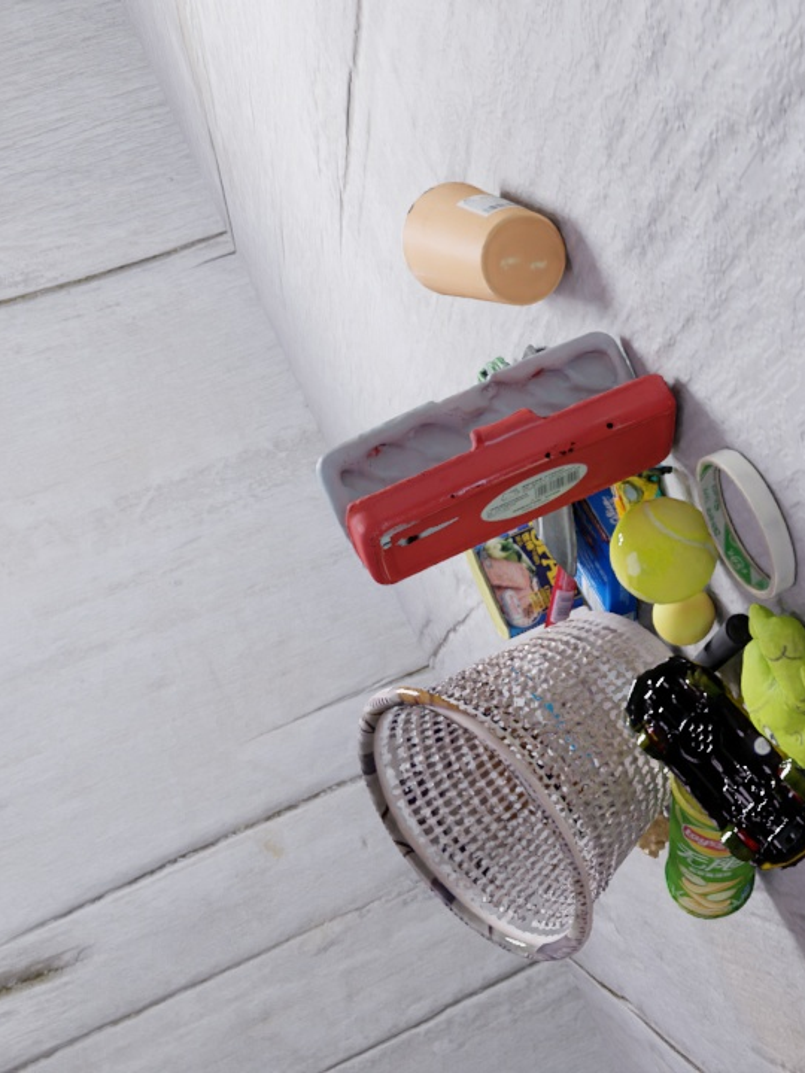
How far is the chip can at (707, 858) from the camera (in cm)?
98.6
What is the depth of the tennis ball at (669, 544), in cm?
82.1
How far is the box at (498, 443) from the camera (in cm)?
80.5
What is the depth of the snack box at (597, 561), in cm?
104.4
